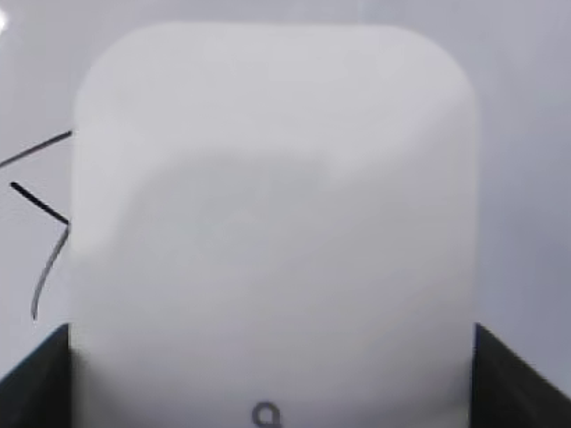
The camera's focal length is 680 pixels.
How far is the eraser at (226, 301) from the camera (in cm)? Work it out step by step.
Real span ≈ 6.0 cm
Edges: (72, 300), (473, 305)
Span in the image = √((473 - 72)² + (305 - 300)²) = 401 px
Depth = focal length · real span / span in the image = 680 · 6.0 / 401 = 10.2 cm
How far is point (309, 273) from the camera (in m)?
0.100
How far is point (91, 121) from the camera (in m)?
0.100
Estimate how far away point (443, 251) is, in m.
0.101
